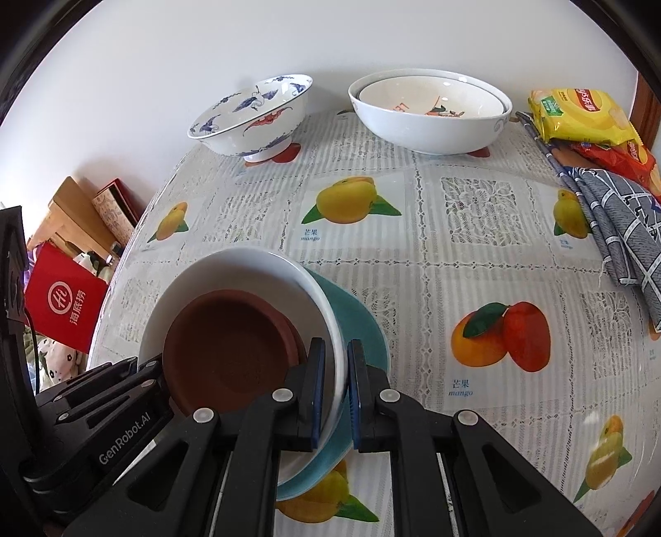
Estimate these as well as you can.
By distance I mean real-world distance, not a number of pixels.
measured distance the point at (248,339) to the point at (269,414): 0.063 meters
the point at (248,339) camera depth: 0.124 meters
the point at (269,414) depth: 0.067 meters
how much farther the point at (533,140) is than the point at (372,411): 0.172 meters
